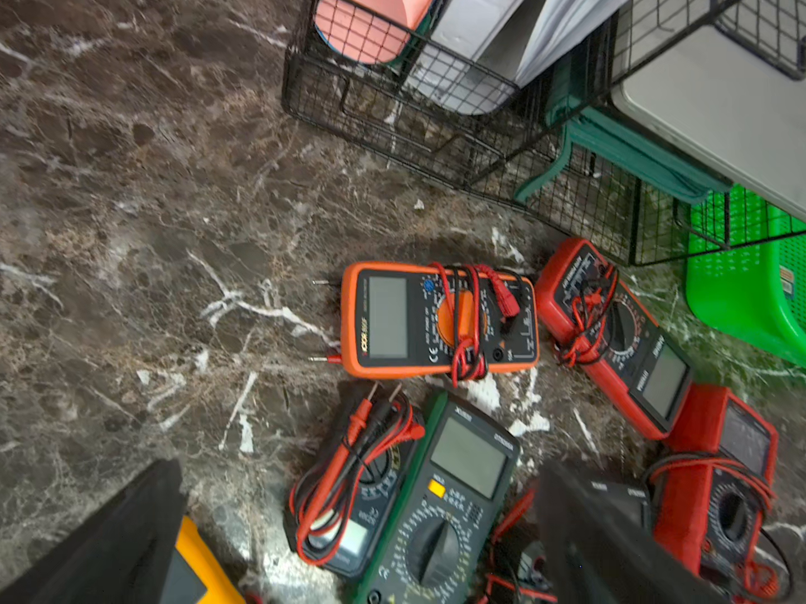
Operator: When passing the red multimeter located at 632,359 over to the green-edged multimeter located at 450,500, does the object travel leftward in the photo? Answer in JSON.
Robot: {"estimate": "yes"}
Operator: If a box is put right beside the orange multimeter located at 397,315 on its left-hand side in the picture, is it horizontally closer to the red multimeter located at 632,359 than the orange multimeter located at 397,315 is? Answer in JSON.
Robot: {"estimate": "no"}
